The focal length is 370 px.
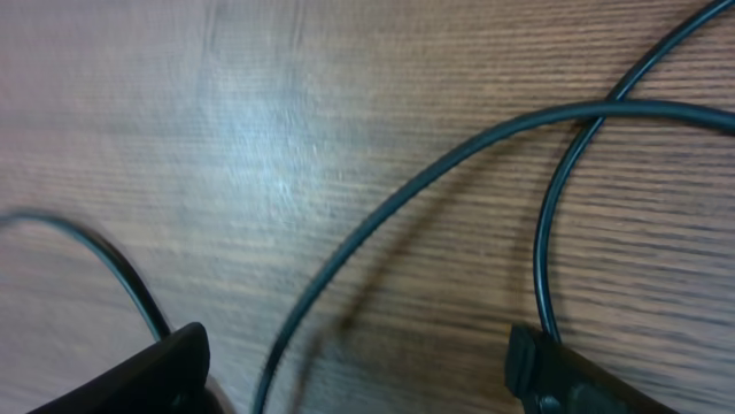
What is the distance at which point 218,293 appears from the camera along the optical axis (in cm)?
12.7

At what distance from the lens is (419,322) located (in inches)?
4.20

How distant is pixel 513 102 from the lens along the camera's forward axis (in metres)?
0.104

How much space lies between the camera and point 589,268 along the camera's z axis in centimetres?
9.5

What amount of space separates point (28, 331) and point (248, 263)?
0.358ft

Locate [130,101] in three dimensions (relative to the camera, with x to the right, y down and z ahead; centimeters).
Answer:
(-9.2, -4.1, 14.6)

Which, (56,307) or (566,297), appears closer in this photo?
(566,297)

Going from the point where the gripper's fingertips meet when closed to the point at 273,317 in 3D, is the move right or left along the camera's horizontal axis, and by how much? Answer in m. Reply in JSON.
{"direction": "left", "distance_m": 0.029}

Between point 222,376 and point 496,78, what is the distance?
12.8 cm

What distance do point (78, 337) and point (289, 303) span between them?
94 mm

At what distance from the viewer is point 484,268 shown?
0.337ft

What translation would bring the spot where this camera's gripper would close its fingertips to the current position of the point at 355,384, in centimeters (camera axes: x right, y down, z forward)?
(-0.2, 1.8, 1.6)

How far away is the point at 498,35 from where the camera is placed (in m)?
0.107

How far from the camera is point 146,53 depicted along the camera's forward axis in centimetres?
14.5

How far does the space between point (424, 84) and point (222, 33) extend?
0.257ft

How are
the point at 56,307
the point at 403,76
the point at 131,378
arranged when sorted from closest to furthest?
1. the point at 131,378
2. the point at 403,76
3. the point at 56,307

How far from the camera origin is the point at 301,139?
0.401ft

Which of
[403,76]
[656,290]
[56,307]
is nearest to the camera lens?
[656,290]

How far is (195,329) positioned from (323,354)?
0.136ft

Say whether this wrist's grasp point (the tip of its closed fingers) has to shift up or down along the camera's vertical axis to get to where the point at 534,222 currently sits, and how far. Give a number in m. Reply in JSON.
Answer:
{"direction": "up", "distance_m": 0.030}

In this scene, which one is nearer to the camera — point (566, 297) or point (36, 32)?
point (566, 297)

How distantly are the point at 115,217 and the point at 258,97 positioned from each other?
0.245 feet

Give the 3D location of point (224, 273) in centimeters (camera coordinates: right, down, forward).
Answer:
(-4.7, 2.3, 12.7)

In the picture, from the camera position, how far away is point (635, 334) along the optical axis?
0.091 meters

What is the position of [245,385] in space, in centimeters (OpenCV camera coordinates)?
(-3.9, 5.9, 12.1)

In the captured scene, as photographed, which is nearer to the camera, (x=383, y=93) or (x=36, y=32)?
(x=383, y=93)

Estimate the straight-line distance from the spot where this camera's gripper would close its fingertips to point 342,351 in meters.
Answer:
0.021
